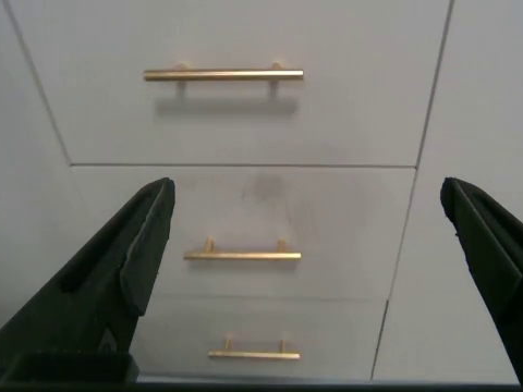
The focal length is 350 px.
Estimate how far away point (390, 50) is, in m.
0.319
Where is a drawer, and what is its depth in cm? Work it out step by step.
Position in the image: (342, 118)
Edges: (41, 82), (430, 82)
Size in the image = 430 - 41 = 389 px
True size ~ 38.0 cm
Depth = focal length * true size / size in the image = 350 * 38.0 / 389 = 34.2 cm
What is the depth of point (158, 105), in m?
0.356
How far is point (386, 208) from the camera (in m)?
0.427
